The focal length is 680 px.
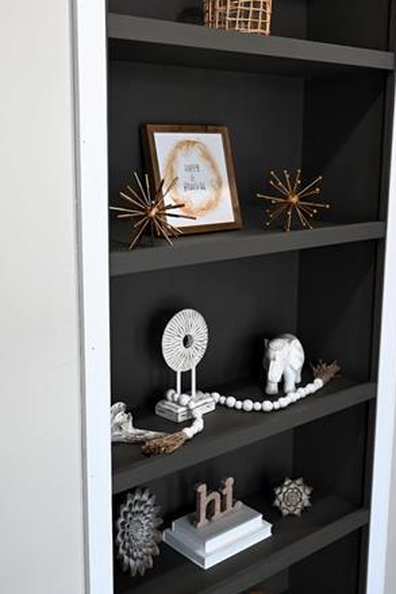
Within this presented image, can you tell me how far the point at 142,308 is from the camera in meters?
1.65

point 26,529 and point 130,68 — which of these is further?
point 130,68

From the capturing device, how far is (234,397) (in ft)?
5.79

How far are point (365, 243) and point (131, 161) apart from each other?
664 millimetres

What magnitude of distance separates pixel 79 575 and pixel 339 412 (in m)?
0.93

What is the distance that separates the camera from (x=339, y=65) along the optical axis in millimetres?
1604

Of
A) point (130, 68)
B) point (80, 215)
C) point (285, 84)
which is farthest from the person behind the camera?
point (285, 84)

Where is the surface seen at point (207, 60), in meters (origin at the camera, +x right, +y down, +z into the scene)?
(0.02, -0.52, 1.47)

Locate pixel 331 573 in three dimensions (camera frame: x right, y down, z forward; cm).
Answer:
(40, 82, 205)

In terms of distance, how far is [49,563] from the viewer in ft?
4.13

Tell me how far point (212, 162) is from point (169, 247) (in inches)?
15.7

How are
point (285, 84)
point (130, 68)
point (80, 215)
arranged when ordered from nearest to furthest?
point (80, 215)
point (130, 68)
point (285, 84)

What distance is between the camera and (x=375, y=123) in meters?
1.76

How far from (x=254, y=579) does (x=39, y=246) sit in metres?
1.02

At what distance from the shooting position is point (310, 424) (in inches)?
80.7

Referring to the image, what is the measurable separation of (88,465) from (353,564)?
1.07 metres

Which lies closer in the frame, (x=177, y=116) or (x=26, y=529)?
(x=26, y=529)

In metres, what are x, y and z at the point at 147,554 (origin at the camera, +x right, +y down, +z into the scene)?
(-0.12, 0.60, 1.60)

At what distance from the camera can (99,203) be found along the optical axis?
1200mm

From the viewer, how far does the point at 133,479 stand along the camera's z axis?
4.47ft

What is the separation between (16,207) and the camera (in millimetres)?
1106

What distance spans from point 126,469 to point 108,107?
2.59 feet

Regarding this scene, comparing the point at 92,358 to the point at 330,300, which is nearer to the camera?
the point at 92,358
